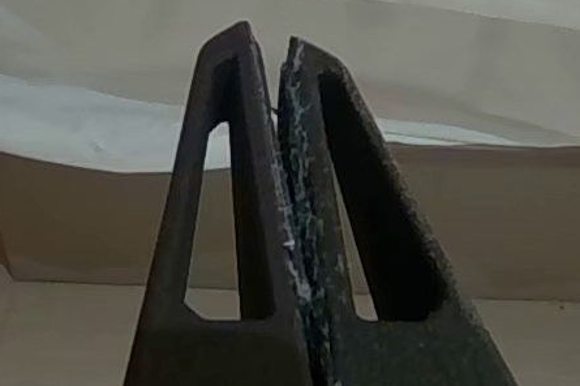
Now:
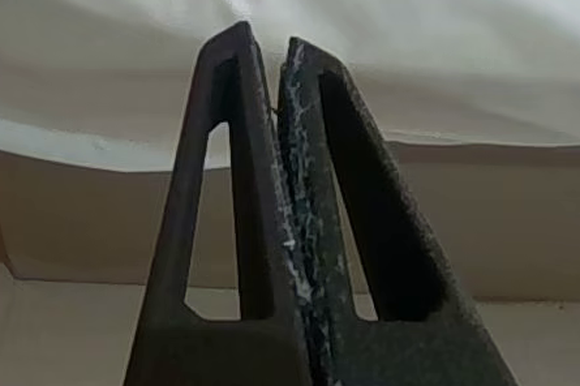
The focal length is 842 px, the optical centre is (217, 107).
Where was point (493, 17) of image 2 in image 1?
[496, 5]
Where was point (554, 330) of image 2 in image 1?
[560, 328]
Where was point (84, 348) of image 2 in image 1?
[85, 348]
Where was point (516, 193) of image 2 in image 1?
[520, 189]
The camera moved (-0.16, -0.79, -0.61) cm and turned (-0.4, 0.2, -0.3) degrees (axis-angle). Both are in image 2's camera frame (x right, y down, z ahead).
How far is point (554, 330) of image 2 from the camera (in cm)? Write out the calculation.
In image 1: (560, 328)
Lens distortion: small
Corrected for the turn = (560, 328) rotated by (0.4, -0.2, 0.3) degrees = (555, 323)
Disparity in y = 323 - 330 = -7 px, too small to triangulate
Depth ≈ 83.1 cm
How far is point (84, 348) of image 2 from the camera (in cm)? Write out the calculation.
In image 1: (85, 348)
Lens distortion: small
Corrected for the turn = (85, 348) rotated by (0.4, -0.2, 0.3) degrees = (81, 341)
Disparity in y = 341 - 348 = -7 px, too small to triangulate
Depth ≈ 82.2 cm
